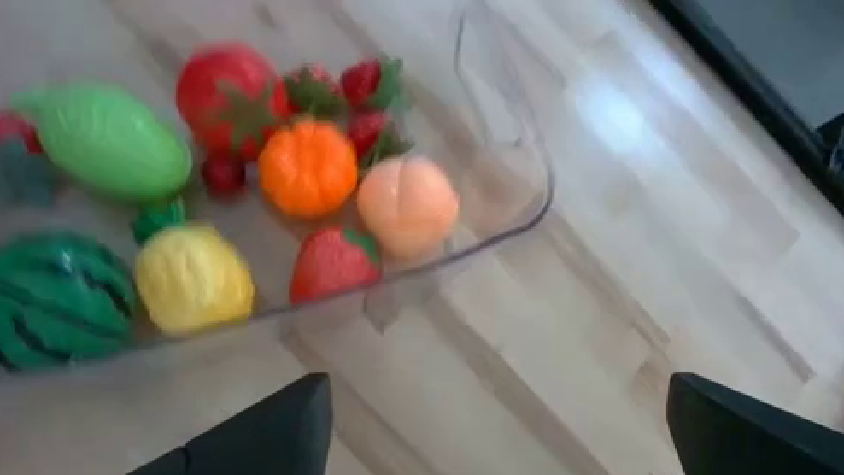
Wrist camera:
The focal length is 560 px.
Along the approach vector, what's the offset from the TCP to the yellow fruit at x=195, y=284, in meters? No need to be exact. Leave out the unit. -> 0.13
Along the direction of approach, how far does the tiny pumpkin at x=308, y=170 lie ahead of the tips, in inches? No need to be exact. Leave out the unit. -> 8
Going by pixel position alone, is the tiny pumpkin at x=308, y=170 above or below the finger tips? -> Above.
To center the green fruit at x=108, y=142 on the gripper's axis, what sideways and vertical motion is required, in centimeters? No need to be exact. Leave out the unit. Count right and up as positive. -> [-18, 4]
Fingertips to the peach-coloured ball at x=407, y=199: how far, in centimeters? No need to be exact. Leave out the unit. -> 20
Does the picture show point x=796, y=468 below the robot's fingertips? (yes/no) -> Yes.
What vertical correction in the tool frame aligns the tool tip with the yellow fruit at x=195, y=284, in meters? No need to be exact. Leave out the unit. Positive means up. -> -0.02
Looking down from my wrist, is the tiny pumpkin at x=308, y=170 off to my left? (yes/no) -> Yes.
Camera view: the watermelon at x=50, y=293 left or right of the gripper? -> left
